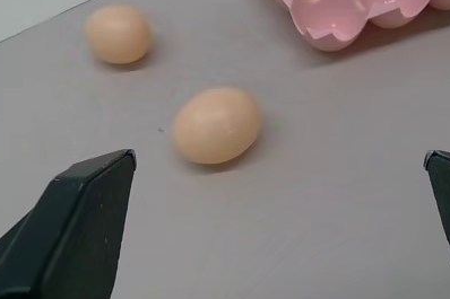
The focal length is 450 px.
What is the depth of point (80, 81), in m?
0.293
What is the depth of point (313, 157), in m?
0.235
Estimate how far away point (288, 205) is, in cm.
21.8
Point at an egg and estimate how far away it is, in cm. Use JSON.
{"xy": [217, 126], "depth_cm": 22.0}
